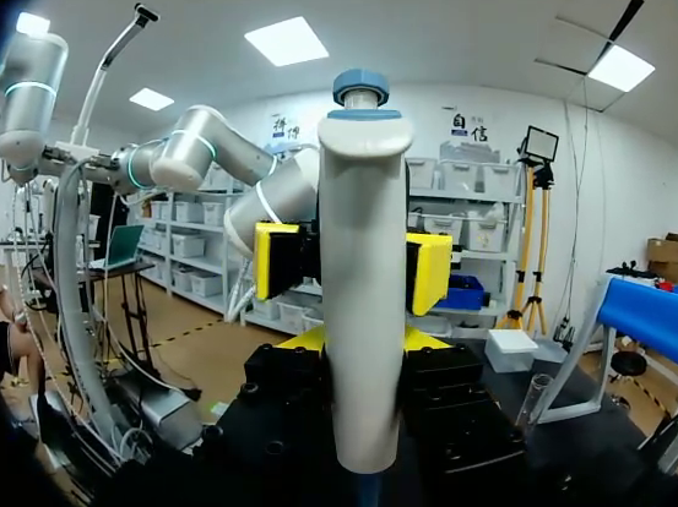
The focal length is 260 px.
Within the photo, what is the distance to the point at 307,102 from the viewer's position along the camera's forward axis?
259.6 centimetres

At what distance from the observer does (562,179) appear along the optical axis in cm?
173.0

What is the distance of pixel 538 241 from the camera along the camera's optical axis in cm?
184.2

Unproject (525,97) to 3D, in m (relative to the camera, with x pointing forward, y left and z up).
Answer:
(1.768, -1.884, 1.578)

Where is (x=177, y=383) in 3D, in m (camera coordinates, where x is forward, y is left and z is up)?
(1.292, 1.074, -0.870)

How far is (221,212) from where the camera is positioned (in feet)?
7.973

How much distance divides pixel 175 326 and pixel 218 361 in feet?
2.586

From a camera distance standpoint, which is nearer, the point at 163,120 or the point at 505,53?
the point at 505,53

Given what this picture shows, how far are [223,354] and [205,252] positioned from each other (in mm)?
1785

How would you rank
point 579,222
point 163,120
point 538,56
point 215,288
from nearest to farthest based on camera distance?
point 538,56 → point 579,222 → point 215,288 → point 163,120

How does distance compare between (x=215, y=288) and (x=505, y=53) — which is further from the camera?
(x=215, y=288)

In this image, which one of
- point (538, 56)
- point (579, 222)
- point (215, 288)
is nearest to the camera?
point (538, 56)

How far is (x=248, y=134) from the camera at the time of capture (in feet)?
9.499

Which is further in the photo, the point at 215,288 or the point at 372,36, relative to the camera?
the point at 215,288

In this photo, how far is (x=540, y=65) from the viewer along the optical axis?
1263mm

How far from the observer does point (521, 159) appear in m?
1.339

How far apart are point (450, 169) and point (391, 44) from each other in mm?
1215

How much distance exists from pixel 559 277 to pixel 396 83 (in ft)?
8.521

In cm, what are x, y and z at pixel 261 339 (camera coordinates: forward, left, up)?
(217.6, 70.4, -78.2)

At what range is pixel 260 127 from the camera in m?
2.826

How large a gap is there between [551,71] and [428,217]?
1902mm

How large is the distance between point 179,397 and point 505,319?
195.5 centimetres

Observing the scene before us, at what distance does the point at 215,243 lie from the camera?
10.173 feet
